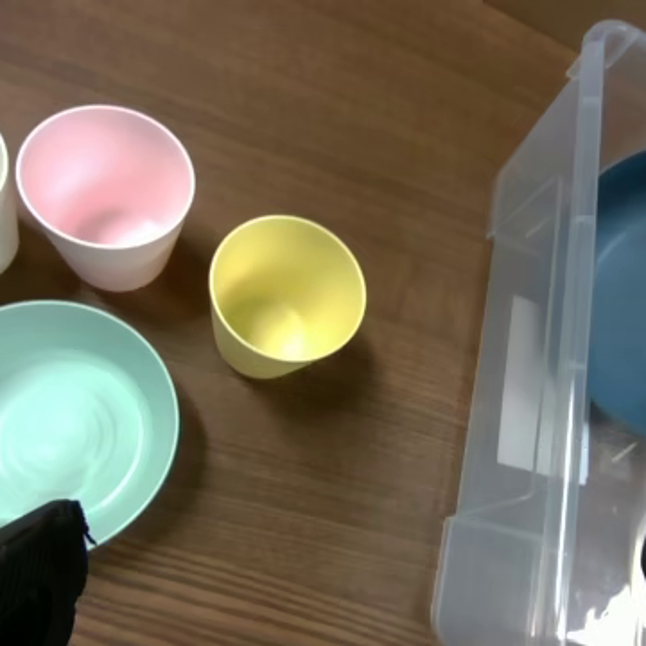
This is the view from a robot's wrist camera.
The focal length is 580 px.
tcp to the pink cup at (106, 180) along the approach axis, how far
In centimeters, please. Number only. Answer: 25.2
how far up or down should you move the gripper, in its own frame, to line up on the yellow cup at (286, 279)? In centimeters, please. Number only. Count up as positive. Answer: -5.5
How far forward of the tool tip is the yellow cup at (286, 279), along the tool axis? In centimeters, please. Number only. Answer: 24.7
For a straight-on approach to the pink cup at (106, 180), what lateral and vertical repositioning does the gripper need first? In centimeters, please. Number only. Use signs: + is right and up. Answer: [-14.5, 0.2]
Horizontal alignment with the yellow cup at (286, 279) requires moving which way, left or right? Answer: left
